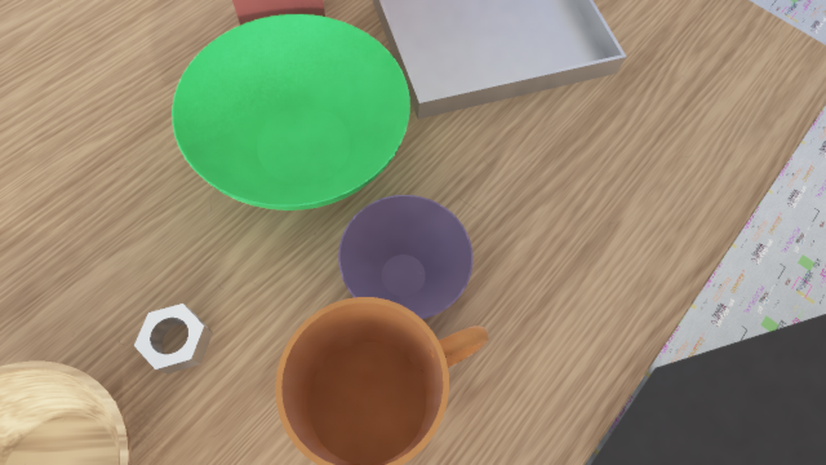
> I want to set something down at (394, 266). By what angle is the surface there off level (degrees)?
1
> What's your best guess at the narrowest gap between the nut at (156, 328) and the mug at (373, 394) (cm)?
7.5
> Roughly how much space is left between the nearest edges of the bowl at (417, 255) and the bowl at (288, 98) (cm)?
1.2
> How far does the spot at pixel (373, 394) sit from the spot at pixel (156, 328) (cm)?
15.1
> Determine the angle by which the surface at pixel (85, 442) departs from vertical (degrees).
90
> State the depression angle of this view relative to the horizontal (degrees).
66
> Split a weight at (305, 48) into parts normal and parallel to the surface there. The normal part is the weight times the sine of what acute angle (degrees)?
37
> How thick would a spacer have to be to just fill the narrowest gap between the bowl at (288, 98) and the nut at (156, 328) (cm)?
7.8
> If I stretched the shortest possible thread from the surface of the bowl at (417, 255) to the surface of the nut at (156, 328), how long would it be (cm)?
9.8
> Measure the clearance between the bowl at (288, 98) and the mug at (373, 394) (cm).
8.2
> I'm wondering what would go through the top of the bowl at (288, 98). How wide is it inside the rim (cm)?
16.6
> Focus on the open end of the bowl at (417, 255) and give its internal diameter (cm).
8.7
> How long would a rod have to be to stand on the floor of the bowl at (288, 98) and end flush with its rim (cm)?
5.6
